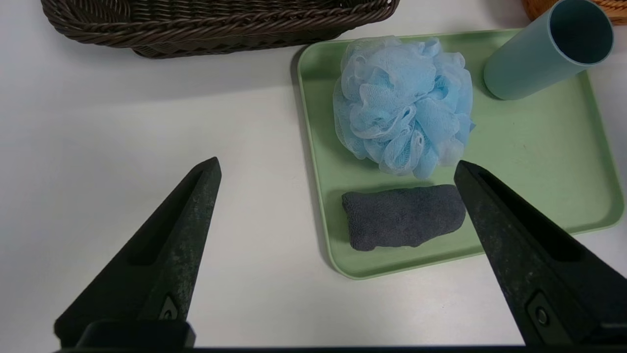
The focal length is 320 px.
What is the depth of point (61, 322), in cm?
6.2
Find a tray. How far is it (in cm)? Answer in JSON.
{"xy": [539, 142], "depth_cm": 39.6}
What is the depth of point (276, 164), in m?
0.347
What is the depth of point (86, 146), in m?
0.323
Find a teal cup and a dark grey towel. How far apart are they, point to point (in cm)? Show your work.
Teal cup: pixel (560, 32), depth ≈ 33.8 cm
Dark grey towel: pixel (399, 217), depth ≈ 30.3 cm
Offset in the image plane ≈ 26.9 cm
Depth offset = 33.8 − 30.3 = 3.5 cm
Distance = √(offset in the image plane² + depth offset²) = √(26.9² + 3.5²) = 27.1 cm
